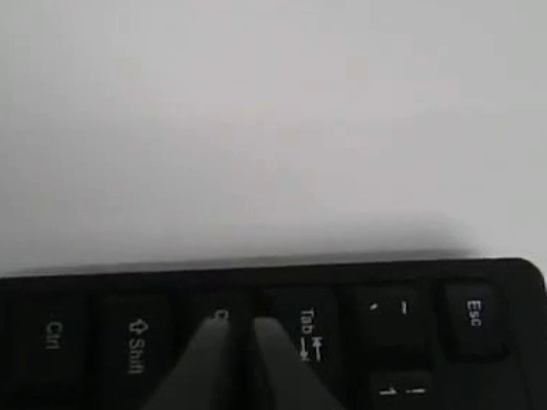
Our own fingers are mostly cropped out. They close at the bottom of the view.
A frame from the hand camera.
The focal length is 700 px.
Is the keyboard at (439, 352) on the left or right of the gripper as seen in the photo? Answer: Right, as far as I can tell.
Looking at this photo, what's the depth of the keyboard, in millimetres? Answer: Estimated at 157mm.
